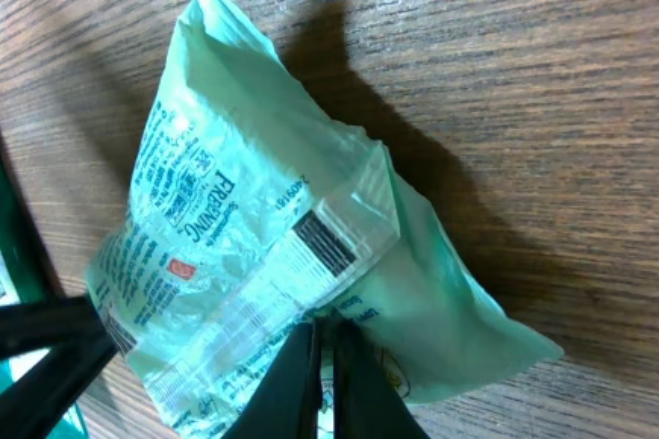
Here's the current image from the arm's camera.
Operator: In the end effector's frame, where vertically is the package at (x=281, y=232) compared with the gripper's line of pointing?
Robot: up: 2.5 cm
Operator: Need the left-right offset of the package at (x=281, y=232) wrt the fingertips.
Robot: left: 0.8 cm
